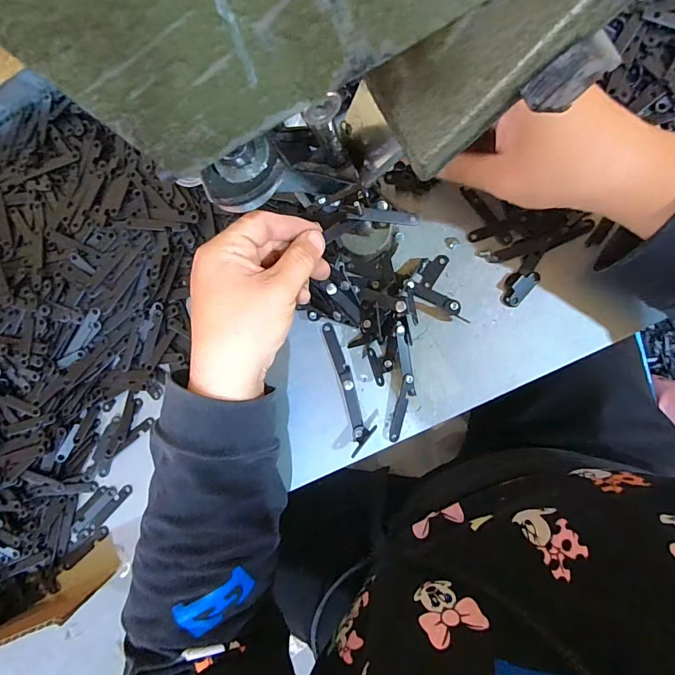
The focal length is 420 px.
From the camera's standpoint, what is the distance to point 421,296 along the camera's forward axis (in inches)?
12.15

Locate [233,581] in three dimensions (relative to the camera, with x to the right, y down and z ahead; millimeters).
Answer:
(-66, 157, 271)

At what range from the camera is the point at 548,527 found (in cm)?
27.2

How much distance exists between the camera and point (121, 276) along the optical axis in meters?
0.346

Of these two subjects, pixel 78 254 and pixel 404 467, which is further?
pixel 404 467

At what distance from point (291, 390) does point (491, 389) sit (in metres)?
0.151

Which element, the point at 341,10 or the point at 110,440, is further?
the point at 110,440

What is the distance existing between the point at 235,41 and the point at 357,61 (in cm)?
2.9

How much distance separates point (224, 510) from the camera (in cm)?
26.6

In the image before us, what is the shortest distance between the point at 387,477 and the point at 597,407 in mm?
250

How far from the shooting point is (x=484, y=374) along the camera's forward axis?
0.998 ft

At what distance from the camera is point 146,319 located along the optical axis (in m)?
0.346

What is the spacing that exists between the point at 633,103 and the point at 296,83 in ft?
1.037

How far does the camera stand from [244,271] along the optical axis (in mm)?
254

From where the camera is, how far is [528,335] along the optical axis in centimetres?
29.9

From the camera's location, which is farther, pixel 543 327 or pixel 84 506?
pixel 84 506

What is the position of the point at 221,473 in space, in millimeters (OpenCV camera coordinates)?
(-71, 84, 259)

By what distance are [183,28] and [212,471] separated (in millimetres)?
236

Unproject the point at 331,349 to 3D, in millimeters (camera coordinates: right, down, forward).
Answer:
(-4, 10, 324)

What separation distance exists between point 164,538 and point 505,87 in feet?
0.944

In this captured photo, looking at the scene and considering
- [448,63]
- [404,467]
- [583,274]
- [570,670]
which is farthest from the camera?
[404,467]

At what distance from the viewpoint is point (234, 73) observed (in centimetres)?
7.9

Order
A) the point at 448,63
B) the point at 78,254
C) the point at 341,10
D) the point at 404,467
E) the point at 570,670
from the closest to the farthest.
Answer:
the point at 341,10 → the point at 448,63 → the point at 570,670 → the point at 78,254 → the point at 404,467
